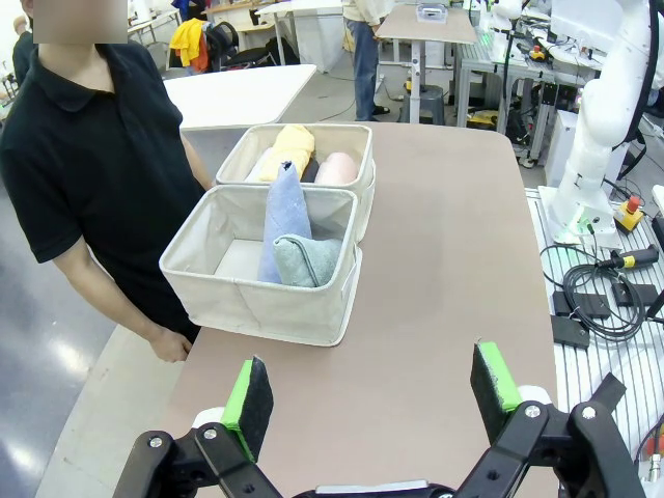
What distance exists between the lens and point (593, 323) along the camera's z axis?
26.36 inches

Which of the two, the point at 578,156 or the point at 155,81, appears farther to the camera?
the point at 578,156

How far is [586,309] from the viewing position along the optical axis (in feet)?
2.307

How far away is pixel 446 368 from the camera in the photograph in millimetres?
531

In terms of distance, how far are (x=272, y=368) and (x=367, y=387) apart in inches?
5.88

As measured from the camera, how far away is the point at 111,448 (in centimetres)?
125.4

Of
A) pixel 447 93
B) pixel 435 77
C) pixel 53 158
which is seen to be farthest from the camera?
pixel 435 77

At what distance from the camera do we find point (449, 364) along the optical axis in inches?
21.07

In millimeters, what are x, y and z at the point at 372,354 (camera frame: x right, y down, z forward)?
(67, 156, 563)

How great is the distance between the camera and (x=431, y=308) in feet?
1.998

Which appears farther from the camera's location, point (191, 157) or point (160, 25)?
point (160, 25)

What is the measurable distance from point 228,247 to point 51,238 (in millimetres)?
354

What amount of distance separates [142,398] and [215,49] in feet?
10.851

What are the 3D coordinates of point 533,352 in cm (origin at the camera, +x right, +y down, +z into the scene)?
(32.8, 15.9, 52.8)

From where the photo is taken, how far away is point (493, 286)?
625mm

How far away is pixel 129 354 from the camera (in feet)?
5.218

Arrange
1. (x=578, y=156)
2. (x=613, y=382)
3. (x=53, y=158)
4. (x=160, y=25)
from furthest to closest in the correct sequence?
(x=160, y=25), (x=578, y=156), (x=613, y=382), (x=53, y=158)

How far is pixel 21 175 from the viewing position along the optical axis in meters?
0.436

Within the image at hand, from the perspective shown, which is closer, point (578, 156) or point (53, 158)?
point (53, 158)

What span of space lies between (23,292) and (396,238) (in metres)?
2.549

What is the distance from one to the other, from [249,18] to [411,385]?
4175 mm

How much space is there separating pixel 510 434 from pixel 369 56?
268.7 centimetres

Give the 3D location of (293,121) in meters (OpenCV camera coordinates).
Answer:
(-0.318, -1.143, 3.117)
